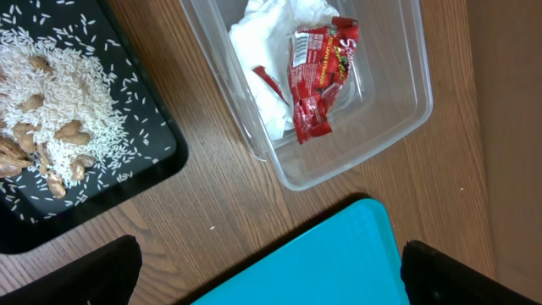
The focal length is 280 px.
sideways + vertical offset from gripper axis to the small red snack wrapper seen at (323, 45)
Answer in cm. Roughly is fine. The gripper should go 5 centimetres right and 5 centimetres up.
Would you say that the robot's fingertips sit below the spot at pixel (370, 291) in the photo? No.
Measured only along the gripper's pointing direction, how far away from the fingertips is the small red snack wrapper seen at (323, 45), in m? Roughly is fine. 0.22 metres.
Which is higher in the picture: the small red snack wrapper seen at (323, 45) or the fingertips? The small red snack wrapper seen at (323, 45) is higher in the picture.
